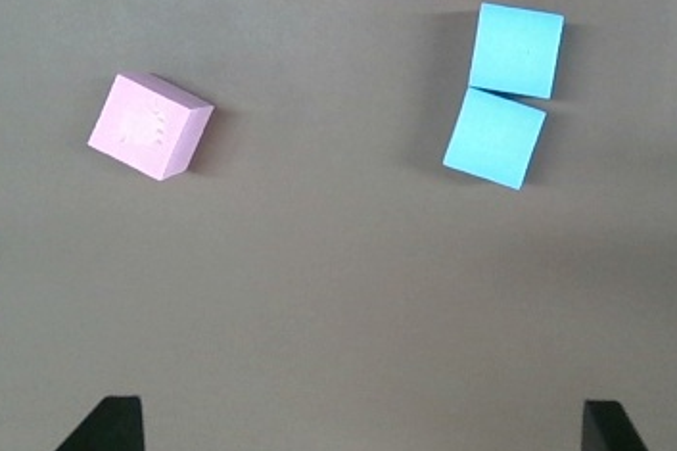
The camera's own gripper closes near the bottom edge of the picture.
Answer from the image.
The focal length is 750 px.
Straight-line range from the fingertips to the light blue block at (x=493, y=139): 396 millimeters.
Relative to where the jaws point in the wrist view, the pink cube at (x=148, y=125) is 54 millimeters up.
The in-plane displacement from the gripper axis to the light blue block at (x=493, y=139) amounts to 72 millimeters right and 45 millimeters up.
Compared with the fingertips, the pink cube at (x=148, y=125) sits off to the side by 186 millimeters left.
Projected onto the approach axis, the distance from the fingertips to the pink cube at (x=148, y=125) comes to 399 millimeters.
